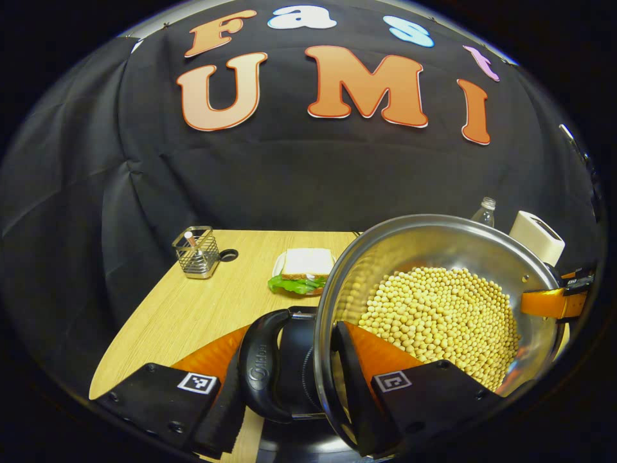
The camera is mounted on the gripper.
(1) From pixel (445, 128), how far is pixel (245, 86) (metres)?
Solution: approx. 0.563 m
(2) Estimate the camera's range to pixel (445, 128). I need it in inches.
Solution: approx. 16.1 in
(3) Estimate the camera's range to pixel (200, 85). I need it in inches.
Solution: approx. 15.0 in
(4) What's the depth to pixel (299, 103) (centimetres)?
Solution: approx. 43.2 cm
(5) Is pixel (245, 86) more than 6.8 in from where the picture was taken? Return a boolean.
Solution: true
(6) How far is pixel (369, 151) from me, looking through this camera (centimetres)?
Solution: approx. 49.5 cm
